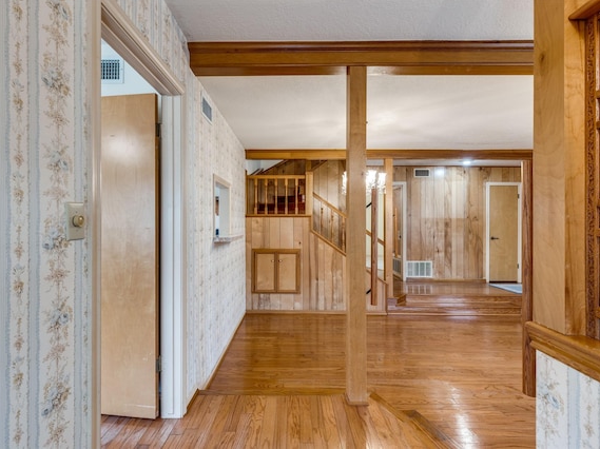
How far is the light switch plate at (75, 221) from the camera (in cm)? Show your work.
Endpoints: (75, 202), (75, 240)
Actual span ≈ 12.4 cm
Span in the image = 240 - 202 = 38 px
Focal length ≈ 300 px
Depth = focal length × actual span / span in the image = 300 × 12.4 / 38 = 97.9 cm
